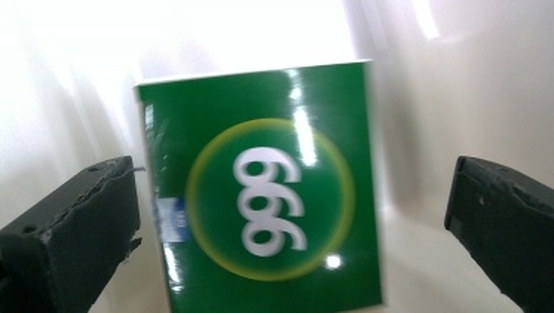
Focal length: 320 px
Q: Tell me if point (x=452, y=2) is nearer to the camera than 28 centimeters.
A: yes
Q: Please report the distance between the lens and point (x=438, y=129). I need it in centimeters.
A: 18.8 centimeters
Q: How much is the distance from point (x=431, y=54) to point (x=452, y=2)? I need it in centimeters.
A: 3.0 centimeters
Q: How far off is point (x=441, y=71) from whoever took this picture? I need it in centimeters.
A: 18.4 centimeters
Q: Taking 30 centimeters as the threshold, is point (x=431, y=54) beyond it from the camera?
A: no
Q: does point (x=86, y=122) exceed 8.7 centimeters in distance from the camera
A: yes
